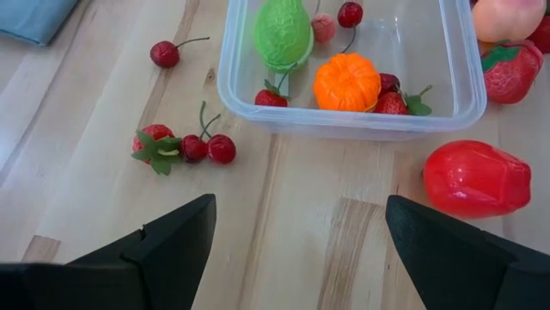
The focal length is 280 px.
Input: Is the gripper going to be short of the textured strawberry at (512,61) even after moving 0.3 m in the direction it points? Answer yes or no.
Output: no
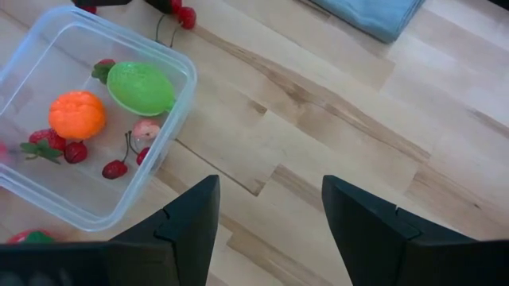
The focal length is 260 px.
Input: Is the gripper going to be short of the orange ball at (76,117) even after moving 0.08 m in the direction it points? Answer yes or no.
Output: yes
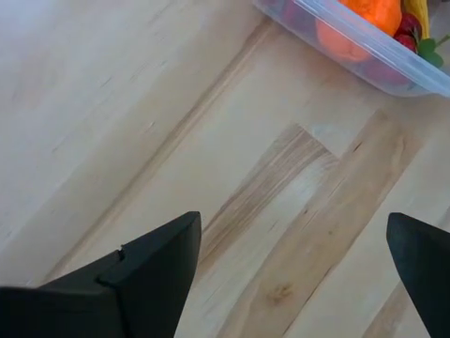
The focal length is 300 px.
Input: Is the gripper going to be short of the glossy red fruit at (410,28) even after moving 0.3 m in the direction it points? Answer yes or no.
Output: no
